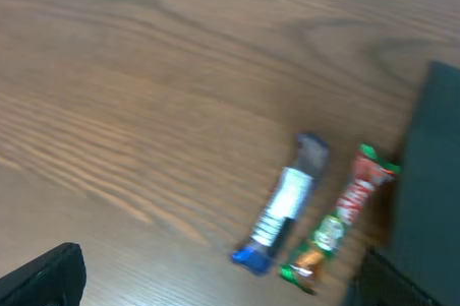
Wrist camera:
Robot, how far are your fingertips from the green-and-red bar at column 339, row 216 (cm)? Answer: 21.3 centimeters
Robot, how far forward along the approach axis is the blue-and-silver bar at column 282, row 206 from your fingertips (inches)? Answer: 6.5 inches
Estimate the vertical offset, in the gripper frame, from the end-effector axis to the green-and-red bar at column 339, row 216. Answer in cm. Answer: Down 10.4 centimeters
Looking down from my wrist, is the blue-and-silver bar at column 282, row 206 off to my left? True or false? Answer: False
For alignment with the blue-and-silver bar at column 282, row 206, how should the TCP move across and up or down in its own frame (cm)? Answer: Right 5.6 centimeters, then down 10.3 centimeters
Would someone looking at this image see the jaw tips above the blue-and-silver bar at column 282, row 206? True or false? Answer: False
